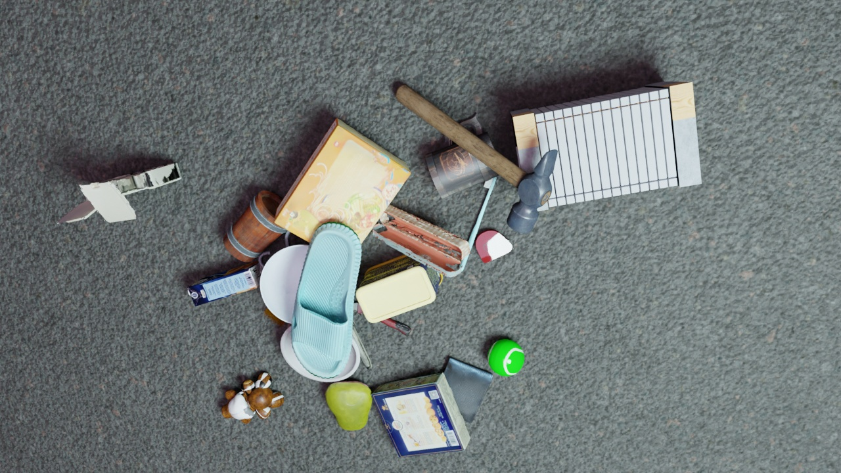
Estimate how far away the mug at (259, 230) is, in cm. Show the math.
Edges: (281, 200), (231, 255)
Physical size ≈ 13.2 cm
Size in pixels = √((281 − 231)² + (255 − 200)²) = 74 px
Focal length ≈ 600 px
Depth = focal length × physical size ÷ size in pixels = 600 × 13.2 ÷ 74 = 107.0 cm
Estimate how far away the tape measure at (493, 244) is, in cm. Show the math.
Edges: (478, 254), (508, 239)
Physical size ≈ 5.8 cm
Size in pixels = √((508 − 478)² + (254 − 239)²) = 34 px
Depth = focal length × physical size ÷ size in pixels = 600 × 5.8 ÷ 34 = 102.4 cm
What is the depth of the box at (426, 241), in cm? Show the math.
Edges: (380, 218), (464, 261)
Physical size ≈ 15.8 cm
Size in pixels = √((464 − 380)² + (261 − 218)²) = 94 px
Depth = focal length × physical size ÷ size in pixels = 600 × 15.8 ÷ 94 = 100.9 cm
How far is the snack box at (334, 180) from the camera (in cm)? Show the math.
Edges: (370, 139), (303, 240)
Physical size ≈ 20.3 cm
Size in pixels = √((370 − 303)² + (240 − 139)²) = 121 px
Depth = focal length × physical size ÷ size in pixels = 600 × 20.3 ÷ 121 = 100.7 cm
